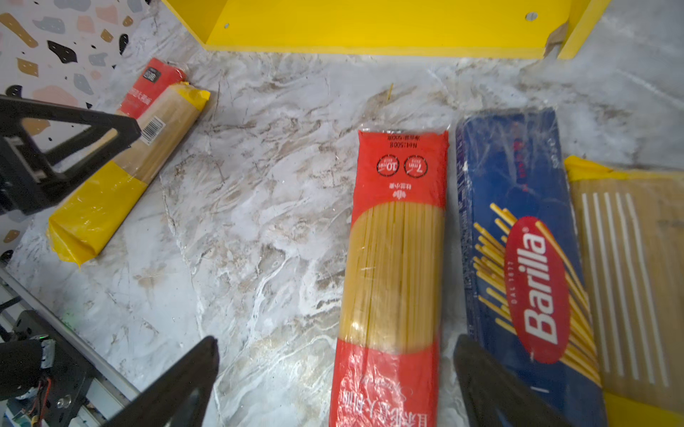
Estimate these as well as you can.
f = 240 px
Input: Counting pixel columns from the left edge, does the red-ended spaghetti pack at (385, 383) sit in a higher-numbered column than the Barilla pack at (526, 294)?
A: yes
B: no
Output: B
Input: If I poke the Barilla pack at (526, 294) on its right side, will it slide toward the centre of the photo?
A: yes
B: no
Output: A
